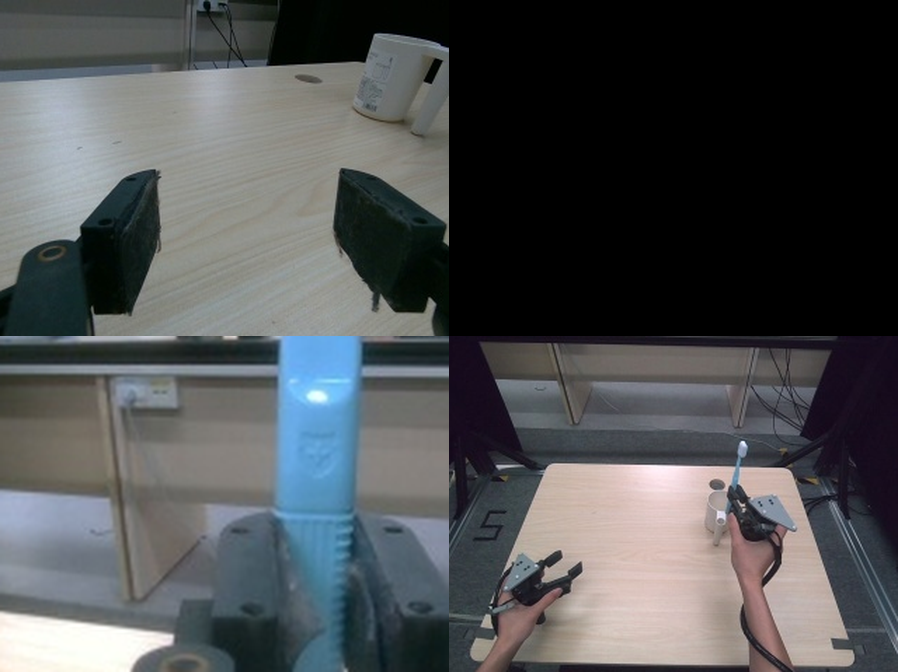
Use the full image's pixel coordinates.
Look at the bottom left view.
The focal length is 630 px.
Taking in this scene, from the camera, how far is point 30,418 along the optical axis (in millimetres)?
1769

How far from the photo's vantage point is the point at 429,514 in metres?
1.549

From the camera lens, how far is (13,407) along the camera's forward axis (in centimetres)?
176.9

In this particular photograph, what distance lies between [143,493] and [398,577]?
5.656 feet

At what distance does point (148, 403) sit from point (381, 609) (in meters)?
1.624

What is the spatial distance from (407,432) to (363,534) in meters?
1.467

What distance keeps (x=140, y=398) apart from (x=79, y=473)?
0.294m

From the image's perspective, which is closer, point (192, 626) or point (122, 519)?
point (192, 626)

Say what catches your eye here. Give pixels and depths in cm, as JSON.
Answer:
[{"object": "ribbed blue handle", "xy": [314, 511], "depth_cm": 9.5}]

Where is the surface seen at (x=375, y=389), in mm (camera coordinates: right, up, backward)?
(357, 269, -1481)

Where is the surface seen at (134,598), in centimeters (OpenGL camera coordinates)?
(-27.2, -29.0, -194.0)

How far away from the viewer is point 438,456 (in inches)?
58.64

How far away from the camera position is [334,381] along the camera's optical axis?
92 millimetres

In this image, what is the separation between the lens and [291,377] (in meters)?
0.093

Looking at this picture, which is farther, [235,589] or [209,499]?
[209,499]

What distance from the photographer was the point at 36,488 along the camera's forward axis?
1846mm

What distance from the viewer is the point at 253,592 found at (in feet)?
0.259

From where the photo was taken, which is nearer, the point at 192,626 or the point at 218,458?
the point at 192,626
